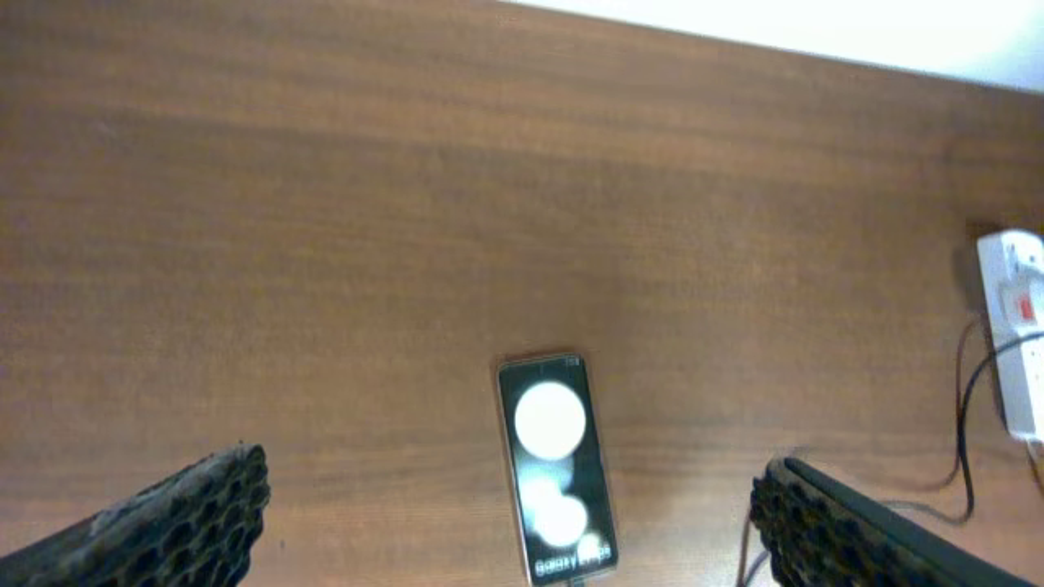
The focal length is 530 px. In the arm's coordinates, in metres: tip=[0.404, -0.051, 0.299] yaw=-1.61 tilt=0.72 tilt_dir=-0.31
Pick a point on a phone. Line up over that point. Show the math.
Phone: pixel (563, 511)
Spot straight below the gripper: (423, 433)
Error right in the image ≈ 0.106 m
Error up in the image ≈ -0.056 m
Image right, in the arm's axes = (cos(yaw), sin(yaw)) = (cos(-1.61), sin(-1.61)) = (-0.039, -0.999)
Image up, in the arm's axes = (-sin(yaw), cos(yaw)) = (0.999, -0.039)
Move = error right · image right + error up · image up = 0.106 · (-0.039, -0.999) + (-0.056) · (0.999, -0.039) = (-0.060, -0.104) m
Target = tip + move = (0.404, -0.051) + (-0.060, -0.104) = (0.344, -0.155) m
Distance to move = √((-0.060)² + (-0.104)²) = 0.120 m
Lined up before moving (within 0.02 m)? 0.120 ≥ 0.02, so no
